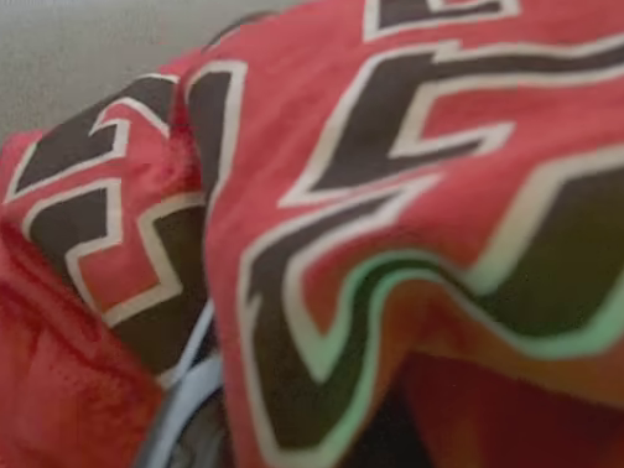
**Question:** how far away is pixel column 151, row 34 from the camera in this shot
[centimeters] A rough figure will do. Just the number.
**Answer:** 28

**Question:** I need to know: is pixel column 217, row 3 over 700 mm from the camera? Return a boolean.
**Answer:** false

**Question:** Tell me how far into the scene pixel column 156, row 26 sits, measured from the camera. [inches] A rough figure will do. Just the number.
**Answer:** 11

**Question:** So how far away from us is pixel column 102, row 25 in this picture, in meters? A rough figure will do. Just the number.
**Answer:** 0.28

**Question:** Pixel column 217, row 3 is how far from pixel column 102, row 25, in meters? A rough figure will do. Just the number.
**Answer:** 0.06

